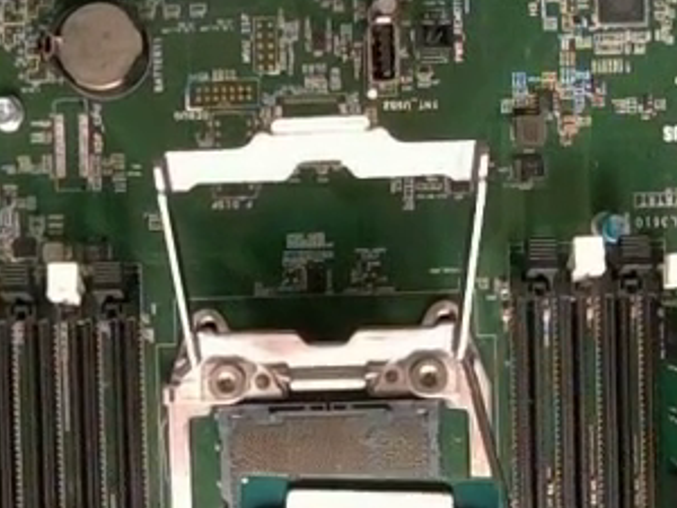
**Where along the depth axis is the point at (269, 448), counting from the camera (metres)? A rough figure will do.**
0.21 metres.

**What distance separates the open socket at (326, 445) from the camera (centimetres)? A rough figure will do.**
21 centimetres.

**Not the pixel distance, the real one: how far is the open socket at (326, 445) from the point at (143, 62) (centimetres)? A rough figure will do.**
10 centimetres.

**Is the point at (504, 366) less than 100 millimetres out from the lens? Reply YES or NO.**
NO.

